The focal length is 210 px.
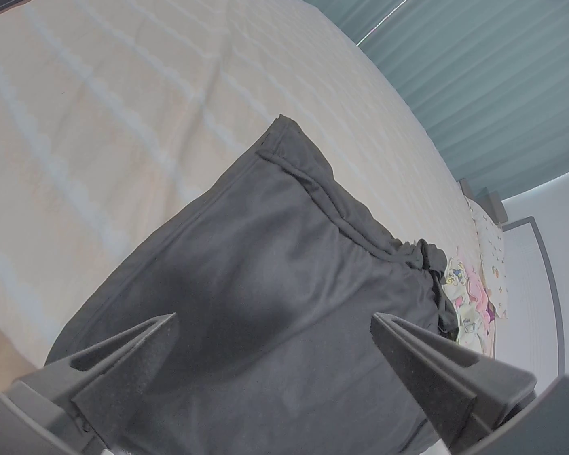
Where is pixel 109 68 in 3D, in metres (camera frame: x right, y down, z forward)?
(-0.179, -0.163, 0.137)

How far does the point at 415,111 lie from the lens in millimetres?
1223

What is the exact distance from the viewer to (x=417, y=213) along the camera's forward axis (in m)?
0.455

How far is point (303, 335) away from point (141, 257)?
0.148m

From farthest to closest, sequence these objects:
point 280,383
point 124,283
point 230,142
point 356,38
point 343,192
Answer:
point 356,38 > point 343,192 > point 230,142 > point 280,383 > point 124,283

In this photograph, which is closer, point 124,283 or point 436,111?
point 124,283

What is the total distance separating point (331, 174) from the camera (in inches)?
9.97

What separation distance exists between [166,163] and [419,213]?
1.734 feet

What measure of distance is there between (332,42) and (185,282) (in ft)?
2.856

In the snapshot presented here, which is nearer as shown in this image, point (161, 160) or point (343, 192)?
point (161, 160)

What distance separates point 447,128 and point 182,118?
174.1 cm

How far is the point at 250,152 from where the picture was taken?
20.9cm

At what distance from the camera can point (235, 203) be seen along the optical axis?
17.6 centimetres

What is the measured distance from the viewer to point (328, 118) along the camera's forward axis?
1.090ft

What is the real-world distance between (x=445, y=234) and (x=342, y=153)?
503 millimetres

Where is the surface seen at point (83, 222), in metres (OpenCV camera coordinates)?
(-0.138, -0.001, 0.109)

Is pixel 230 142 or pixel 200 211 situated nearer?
pixel 200 211

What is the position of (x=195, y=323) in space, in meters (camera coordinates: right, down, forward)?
(-0.059, 0.066, 0.128)

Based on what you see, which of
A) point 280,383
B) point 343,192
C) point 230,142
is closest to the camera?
point 280,383

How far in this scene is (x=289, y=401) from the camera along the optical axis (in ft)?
0.493

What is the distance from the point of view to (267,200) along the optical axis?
0.642ft

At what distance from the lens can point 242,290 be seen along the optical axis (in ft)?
0.512

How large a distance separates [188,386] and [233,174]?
0.173 meters
